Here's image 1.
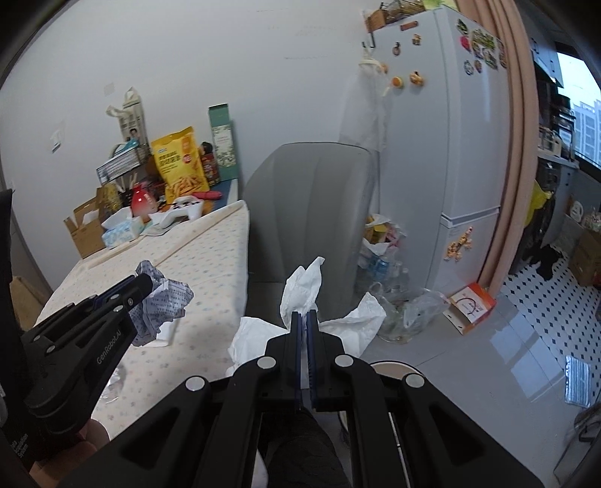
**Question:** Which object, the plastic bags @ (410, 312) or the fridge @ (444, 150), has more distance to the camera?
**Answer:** That would be the plastic bags.

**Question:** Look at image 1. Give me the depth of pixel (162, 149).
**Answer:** The depth is 72.0 cm.

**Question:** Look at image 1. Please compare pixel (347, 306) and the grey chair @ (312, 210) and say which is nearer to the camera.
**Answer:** The closer one is pixel (347, 306).

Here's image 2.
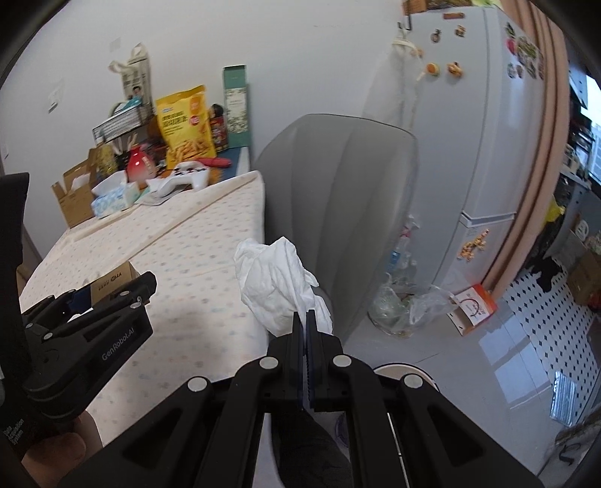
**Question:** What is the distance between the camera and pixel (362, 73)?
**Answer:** Looks like 76.0 cm.

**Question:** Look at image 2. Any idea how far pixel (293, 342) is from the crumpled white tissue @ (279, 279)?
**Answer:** The distance is about 5.1 cm.

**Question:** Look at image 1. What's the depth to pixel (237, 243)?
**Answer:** Depth: 49.5 cm.

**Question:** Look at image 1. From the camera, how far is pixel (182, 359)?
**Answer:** Somewhere near 25.9 cm.

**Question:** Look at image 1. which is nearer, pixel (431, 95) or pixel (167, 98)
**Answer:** Pixel (431, 95) is in front.

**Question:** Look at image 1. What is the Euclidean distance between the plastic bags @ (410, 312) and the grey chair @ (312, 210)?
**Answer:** About 62.1 cm apart.

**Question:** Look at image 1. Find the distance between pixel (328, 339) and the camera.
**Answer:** Close to 9.8 cm.

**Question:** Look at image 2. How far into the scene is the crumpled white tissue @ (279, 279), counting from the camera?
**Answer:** I'd estimate 13.8 cm.

